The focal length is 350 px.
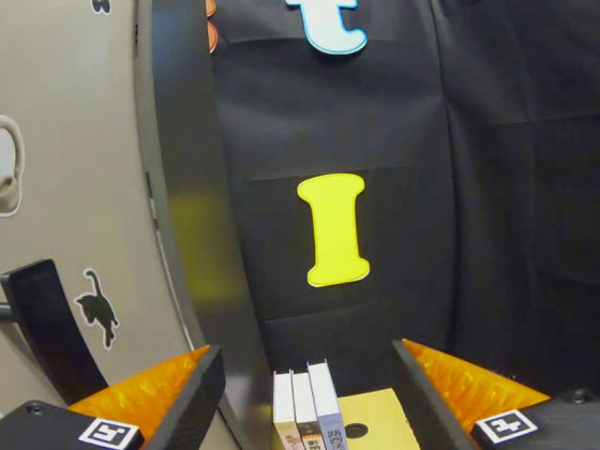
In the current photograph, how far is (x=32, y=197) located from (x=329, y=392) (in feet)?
1.524

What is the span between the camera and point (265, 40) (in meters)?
0.697

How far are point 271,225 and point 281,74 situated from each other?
1.281 feet

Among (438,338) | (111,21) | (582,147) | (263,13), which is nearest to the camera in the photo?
(111,21)

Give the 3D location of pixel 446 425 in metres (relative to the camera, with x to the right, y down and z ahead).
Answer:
(0.041, 0.066, 0.075)

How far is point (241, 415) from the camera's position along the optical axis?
0.375 metres

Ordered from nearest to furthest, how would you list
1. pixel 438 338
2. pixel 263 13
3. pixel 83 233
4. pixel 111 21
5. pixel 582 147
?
pixel 83 233 → pixel 111 21 → pixel 582 147 → pixel 263 13 → pixel 438 338

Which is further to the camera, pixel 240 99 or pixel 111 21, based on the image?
pixel 240 99

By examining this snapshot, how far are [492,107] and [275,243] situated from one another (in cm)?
60.2

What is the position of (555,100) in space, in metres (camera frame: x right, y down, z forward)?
(0.488, -0.253, 0.473)

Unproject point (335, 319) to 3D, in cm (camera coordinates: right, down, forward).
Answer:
(8.6, 26.1, 79.6)

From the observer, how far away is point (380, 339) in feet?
2.746

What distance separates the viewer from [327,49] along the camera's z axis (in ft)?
2.354

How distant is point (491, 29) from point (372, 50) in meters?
0.310

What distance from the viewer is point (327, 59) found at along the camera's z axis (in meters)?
0.728

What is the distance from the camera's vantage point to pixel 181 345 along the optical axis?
0.305m

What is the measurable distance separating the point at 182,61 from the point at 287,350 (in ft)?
2.346

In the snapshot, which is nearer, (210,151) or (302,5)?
(210,151)

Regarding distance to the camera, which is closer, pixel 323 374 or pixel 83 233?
pixel 83 233

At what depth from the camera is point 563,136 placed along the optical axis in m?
0.482

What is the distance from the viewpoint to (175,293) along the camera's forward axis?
314mm

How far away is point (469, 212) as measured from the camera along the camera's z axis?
78.1 centimetres

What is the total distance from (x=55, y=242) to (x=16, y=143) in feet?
0.219
